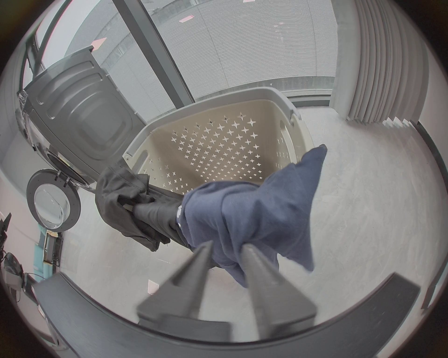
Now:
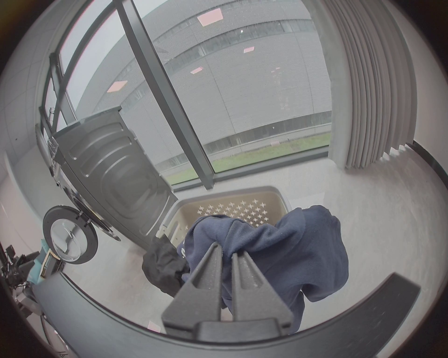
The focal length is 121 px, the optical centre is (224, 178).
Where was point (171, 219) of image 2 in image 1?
[138, 147]
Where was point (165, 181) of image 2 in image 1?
[141, 119]
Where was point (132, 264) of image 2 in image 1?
hidden
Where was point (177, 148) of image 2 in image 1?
[158, 87]
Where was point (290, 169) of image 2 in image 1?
hidden
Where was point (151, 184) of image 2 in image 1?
[124, 122]
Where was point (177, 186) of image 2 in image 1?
hidden
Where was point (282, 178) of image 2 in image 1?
hidden
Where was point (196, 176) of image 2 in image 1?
hidden
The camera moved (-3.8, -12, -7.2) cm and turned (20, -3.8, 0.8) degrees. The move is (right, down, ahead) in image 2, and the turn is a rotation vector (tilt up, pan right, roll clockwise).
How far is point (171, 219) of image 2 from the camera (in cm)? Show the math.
Match in image 1: (138, 147)
Lens distortion: too large to triangulate
Depth by eye ≈ 39.0 cm
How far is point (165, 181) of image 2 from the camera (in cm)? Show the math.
Match in image 1: (141, 119)
Lens distortion: too large to triangulate
Depth by eye ≈ 70.5 cm
